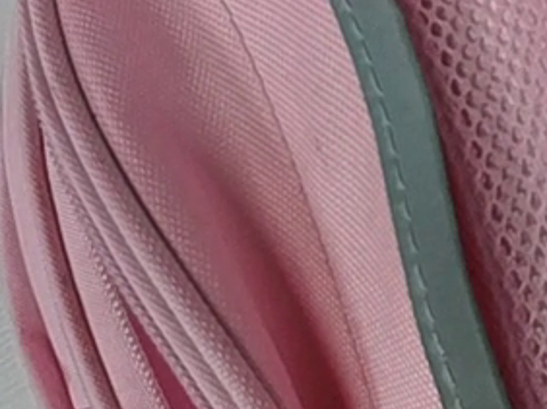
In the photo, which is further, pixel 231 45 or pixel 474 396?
pixel 231 45

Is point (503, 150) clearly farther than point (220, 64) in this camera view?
No

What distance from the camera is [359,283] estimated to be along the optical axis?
80 millimetres

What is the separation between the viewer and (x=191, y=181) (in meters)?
0.090

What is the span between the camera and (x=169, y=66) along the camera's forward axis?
0.094 meters

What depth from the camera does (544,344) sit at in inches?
2.63

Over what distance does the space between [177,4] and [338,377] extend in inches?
2.25

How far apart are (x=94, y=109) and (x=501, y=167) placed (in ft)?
0.184

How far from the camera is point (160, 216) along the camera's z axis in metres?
0.089

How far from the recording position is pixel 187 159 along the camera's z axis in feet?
0.299

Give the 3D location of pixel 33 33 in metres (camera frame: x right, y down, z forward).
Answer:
(-0.037, -0.026, 0.097)

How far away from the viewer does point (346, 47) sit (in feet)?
0.251

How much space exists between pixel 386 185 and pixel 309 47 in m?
0.020

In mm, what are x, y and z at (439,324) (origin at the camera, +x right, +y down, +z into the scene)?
(18, 13, 71)

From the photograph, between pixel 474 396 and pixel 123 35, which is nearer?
pixel 474 396

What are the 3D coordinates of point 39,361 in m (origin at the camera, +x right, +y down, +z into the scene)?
(-0.061, 0.040, 0.164)

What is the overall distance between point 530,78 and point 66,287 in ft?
0.325

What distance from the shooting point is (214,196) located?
0.296 ft

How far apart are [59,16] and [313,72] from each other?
4.3cm

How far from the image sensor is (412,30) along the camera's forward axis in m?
0.073
